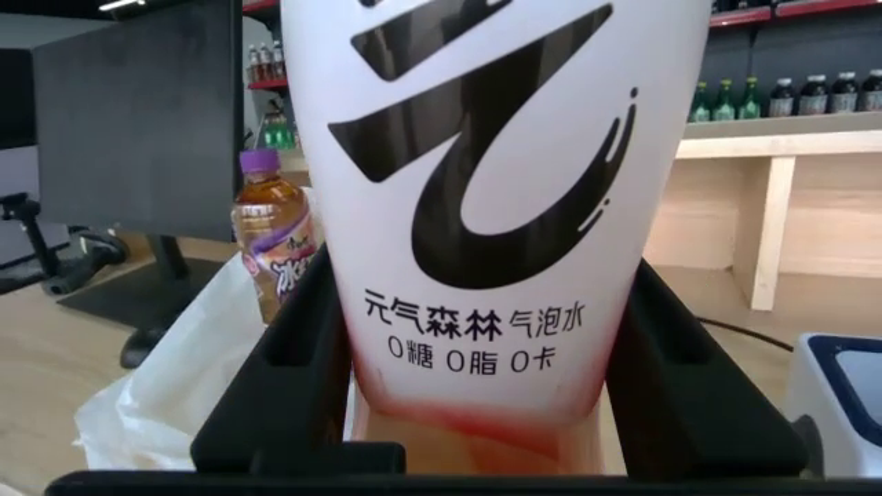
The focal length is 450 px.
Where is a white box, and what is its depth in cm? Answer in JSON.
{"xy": [841, 400], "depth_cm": 25.6}
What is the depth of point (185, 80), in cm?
53.9
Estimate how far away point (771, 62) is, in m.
1.69
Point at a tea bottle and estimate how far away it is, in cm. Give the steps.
Position in the image: (270, 226)
Edges: (237, 242), (312, 224)
Span in pixels = sqrt((312 - 237)^2 + (242 - 224)^2) = 77 px
Real span: about 6.1 cm
Depth = focal length * real span / span in pixels = 450 * 6.1 / 77 = 35.6 cm
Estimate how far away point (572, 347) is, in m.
0.08
